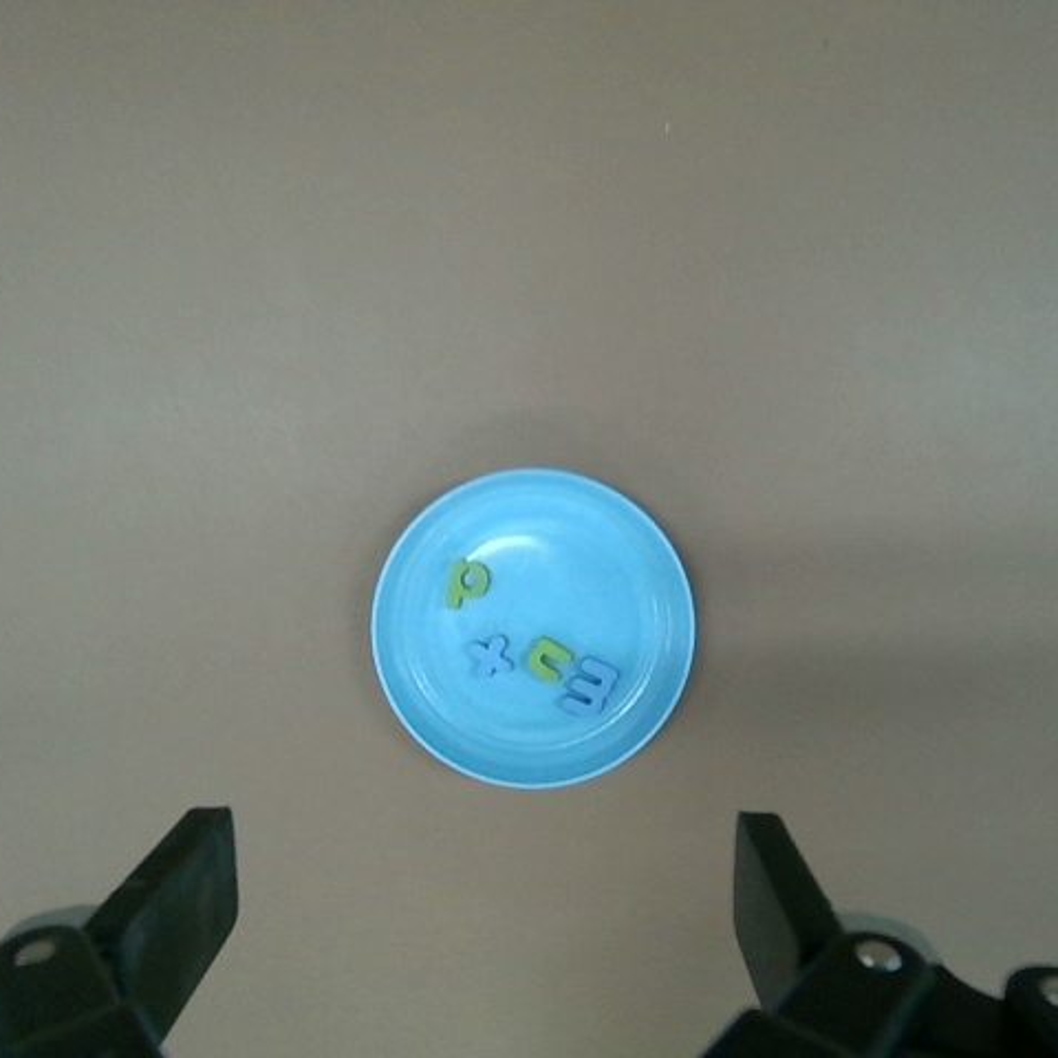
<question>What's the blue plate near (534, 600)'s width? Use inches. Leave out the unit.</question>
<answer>7.8</answer>
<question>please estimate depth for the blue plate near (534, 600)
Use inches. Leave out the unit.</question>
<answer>21.5</answer>
